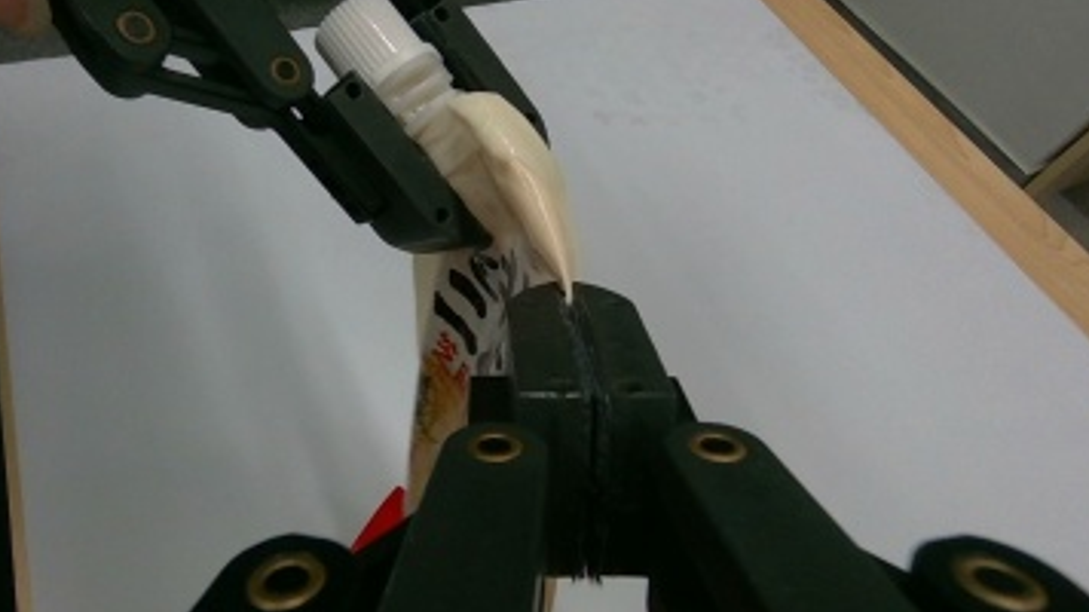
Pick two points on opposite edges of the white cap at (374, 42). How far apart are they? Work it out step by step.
Physical size ≈ 1.6 cm
Edges: (337, 75), (402, 18)
Size in pixels = √((402 - 337)² + (75 - 18)²) = 86 px
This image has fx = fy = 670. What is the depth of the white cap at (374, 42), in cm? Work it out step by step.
Depth = focal length × physical size / size in pixels = 670 × 1.6 / 86 = 12.5 cm
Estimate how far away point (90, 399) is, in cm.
26.9
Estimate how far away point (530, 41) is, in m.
0.433
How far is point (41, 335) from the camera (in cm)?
28.1
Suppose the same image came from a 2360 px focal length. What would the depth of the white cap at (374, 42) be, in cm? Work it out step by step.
Depth = focal length × physical size / size in pixels = 2360 × 1.6 / 86 = 43.9 cm
